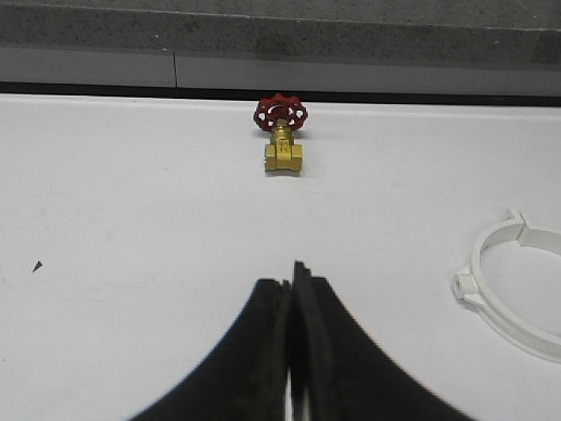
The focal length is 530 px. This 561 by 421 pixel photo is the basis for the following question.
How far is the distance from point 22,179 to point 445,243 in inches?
14.40

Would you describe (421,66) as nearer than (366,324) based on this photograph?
No

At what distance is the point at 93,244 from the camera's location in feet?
1.37

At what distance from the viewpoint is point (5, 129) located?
513mm

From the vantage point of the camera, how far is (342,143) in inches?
21.07

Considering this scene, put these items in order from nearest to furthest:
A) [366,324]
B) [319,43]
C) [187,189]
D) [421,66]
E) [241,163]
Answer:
[366,324], [187,189], [241,163], [319,43], [421,66]

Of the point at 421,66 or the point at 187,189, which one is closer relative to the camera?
the point at 187,189

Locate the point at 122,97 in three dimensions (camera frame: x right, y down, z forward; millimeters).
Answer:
(-168, -121, 567)

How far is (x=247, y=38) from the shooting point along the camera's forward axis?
0.53 metres

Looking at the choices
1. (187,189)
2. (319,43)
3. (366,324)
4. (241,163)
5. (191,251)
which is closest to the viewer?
(366,324)

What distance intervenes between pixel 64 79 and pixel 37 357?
32.1 centimetres

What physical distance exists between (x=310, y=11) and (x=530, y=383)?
385mm

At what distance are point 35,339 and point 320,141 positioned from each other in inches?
12.19

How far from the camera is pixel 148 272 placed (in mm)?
403

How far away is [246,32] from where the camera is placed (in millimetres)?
523

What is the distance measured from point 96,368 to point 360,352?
29.9 centimetres

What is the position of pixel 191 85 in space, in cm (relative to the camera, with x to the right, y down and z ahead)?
(-9.6, -13.6, 57.3)

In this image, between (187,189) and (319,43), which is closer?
(187,189)

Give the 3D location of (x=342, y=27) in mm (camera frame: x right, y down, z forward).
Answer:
(61, -181, 522)

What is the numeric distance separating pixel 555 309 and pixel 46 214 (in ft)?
1.33

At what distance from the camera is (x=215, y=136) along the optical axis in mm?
529

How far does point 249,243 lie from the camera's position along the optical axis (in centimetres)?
43.2

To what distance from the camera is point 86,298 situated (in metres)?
0.38
